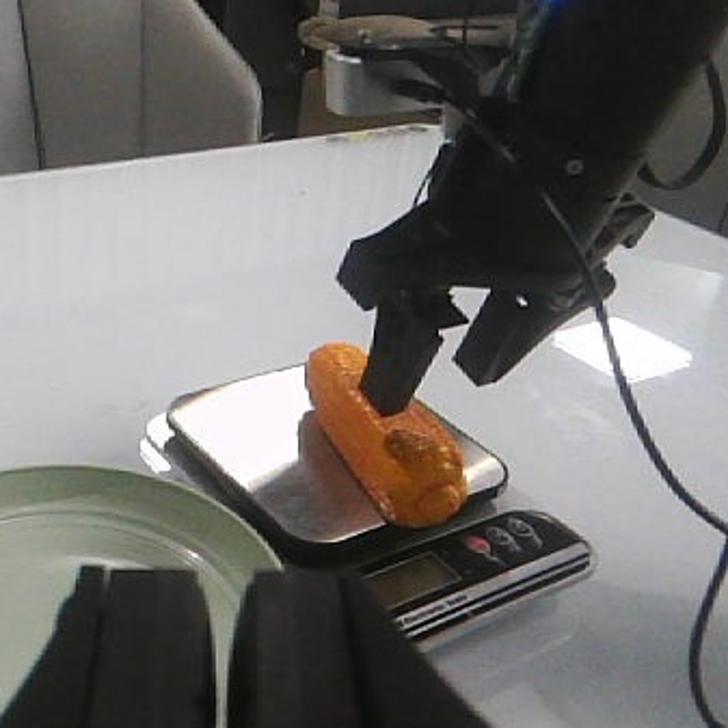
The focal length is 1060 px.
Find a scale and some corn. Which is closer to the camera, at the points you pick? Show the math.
Scale: at (245, 439), depth ≈ 53.8 cm
Corn: at (402, 456), depth ≈ 47.5 cm
Comparison: 47.5 < 53.8
Closer to the camera: corn
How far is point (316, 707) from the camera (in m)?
0.090
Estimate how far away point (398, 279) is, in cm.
41.3
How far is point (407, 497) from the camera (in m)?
0.469
